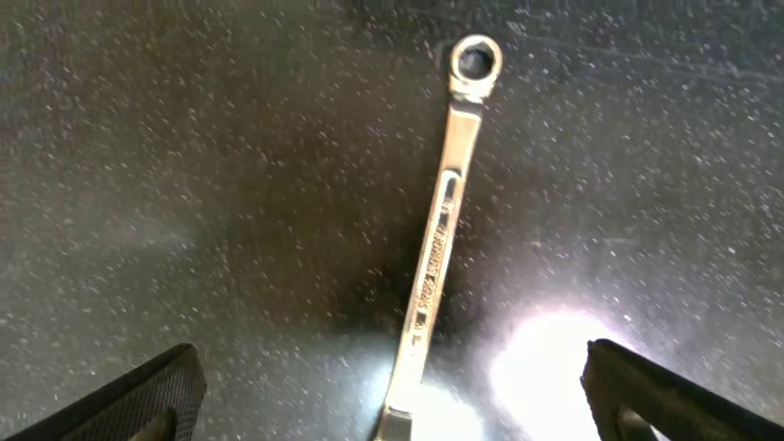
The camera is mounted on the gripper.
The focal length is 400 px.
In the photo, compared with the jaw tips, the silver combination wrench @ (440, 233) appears higher.
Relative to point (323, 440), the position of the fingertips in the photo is higher.
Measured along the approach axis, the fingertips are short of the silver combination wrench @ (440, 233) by 3.3 inches.
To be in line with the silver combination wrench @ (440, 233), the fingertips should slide 0.7 inches to the right.
